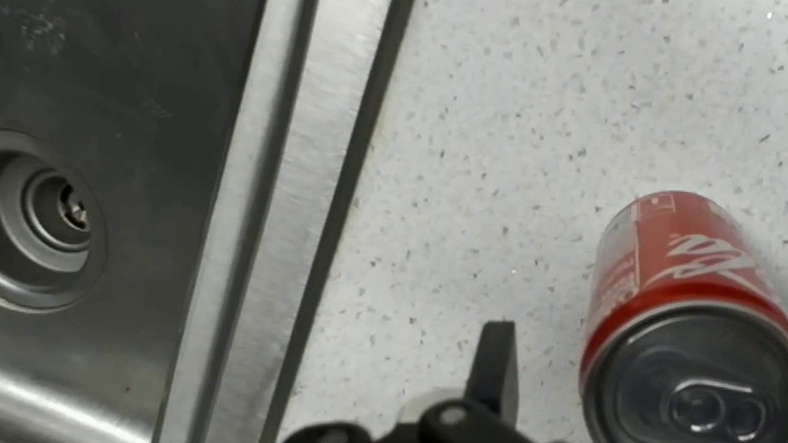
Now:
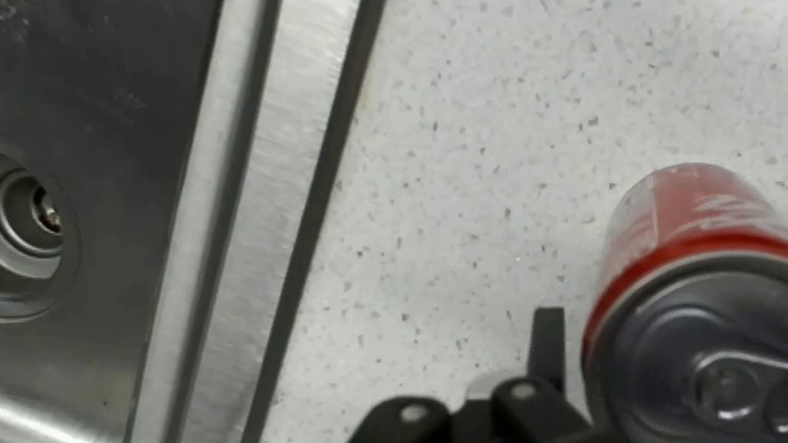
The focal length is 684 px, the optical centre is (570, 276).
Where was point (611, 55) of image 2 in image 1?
[598, 95]
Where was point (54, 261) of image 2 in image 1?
[81, 256]
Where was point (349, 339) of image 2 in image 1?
[361, 338]
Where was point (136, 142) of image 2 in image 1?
[161, 149]
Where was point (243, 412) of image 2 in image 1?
[266, 402]
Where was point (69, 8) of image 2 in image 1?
[102, 25]
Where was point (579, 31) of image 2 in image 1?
[571, 73]
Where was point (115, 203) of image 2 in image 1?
[140, 205]
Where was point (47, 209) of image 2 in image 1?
[72, 206]
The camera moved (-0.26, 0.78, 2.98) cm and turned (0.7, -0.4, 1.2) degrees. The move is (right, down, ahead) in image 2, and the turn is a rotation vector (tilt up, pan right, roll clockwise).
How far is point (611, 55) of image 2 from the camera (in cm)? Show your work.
Same point in image 1: (598, 95)
Lens distortion: small
With the camera's turn undone = (598, 95) rotated by (-0.7, 0.4, -1.2) degrees = (599, 103)
Disparity in y = 103 - 55 = 48 px
Pixels from centre = 103 - 276 = -173 px
Depth = (focal length * move down - pixels from centre * move ahead) / disparity = (684 * 0.78 - (-173) * 2.98) / 48 = (533.52 - (-515.54)) / 48 = 1049.06 / 48 = 21.9 cm
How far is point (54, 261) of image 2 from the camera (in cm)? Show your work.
Same point in image 1: (81, 256)
Lens distortion: small
With the camera's turn undone = (81, 256) rotated by (-0.7, 0.4, -1.2) degrees = (88, 275)
Disparity in x = 88 - 54 = 34 px
Pixels from centre = 88 - 570 = -482 px
Depth = (focal length * move right - pixels from centre * move ahead) / disparity = (684 * (-0.26) - (-482) * 2.98) / 34 = (-177.84 - (-1436.36)) / 34 = 1258.52 / 34 = 37.0 cm
